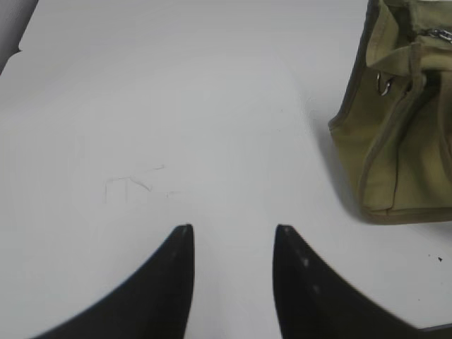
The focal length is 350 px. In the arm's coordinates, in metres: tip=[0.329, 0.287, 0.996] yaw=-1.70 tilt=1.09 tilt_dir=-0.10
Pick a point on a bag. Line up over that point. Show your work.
Bag: pixel (395, 126)
Spot straight below the gripper: below the image
Offset right in the image ≈ 0.148 m
Offset up in the image ≈ 0.187 m
Image right, in the arm's axes = (cos(yaw), sin(yaw)) = (cos(-1.70), sin(-1.70)) = (-0.129, -0.992)
Image up, in the arm's axes = (-sin(yaw), cos(yaw)) = (0.992, -0.129)
Move = offset right · image right + offset up · image up = 0.148 · (-0.129, -0.992) + 0.187 · (0.992, -0.129) = (0.166, -0.171) m
Goal = tip + move = (0.329, 0.287) + (0.166, -0.171) = (0.495, 0.116) m
Length of the move = √(0.166² + (-0.171)²) = 0.238 m
Lined up before the move (within 0.02 m)? 0.238 ≥ 0.02, so no
